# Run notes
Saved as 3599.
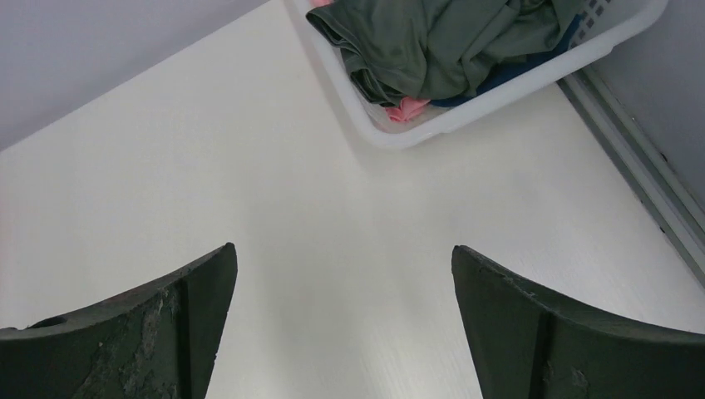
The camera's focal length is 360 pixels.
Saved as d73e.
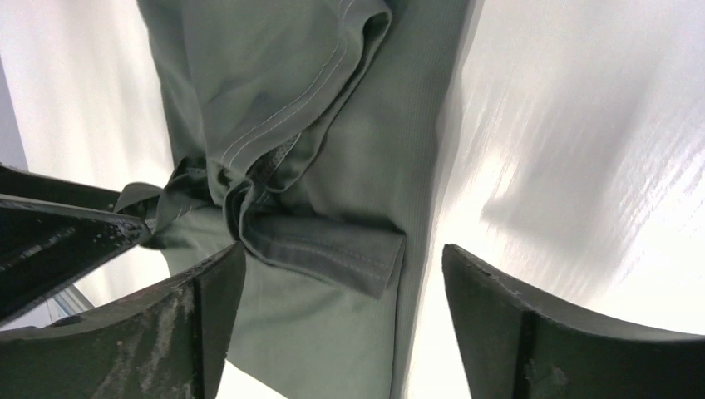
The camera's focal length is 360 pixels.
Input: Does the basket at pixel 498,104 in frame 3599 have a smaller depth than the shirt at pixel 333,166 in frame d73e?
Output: no
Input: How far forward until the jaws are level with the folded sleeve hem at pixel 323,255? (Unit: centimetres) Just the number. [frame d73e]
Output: 2.4
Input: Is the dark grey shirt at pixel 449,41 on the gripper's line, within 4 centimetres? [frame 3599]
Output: no
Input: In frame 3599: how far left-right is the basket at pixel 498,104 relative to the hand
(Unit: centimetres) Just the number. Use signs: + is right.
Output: 12.3
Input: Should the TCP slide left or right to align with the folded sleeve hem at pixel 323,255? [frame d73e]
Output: left
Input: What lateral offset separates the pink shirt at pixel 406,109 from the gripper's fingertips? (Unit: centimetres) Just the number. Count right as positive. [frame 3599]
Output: 6.0
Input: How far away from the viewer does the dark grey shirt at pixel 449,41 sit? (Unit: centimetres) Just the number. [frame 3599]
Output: 33.3
